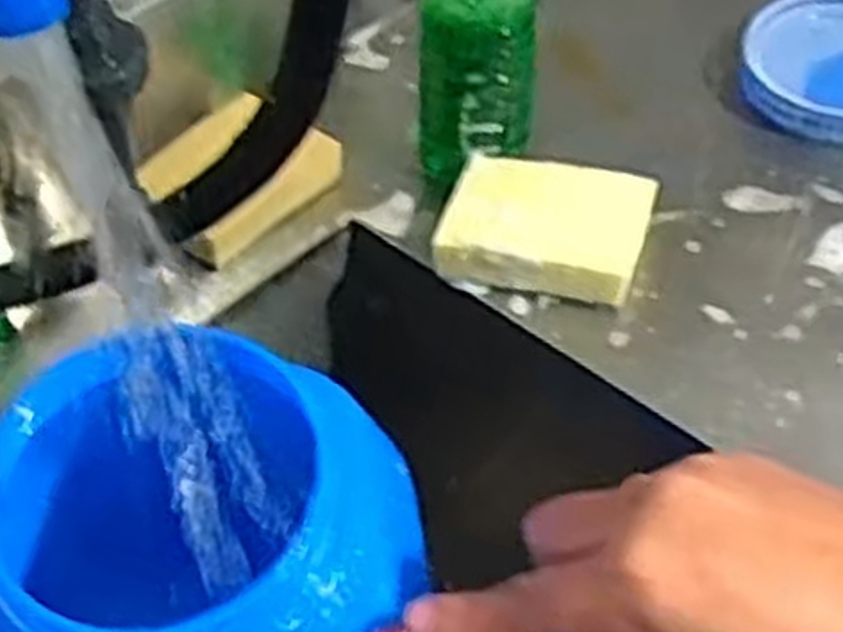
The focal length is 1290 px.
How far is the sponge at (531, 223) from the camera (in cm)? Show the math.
Opposite edges: (442, 211), (644, 247)
Actual span ≈ 10.7 cm
Span in the image = √((644 − 442)² + (247 − 211)²) = 205 px
Distance from the camera = focal length × actual span / span in the image = 1290 × 10.7 / 205 = 67.3 cm
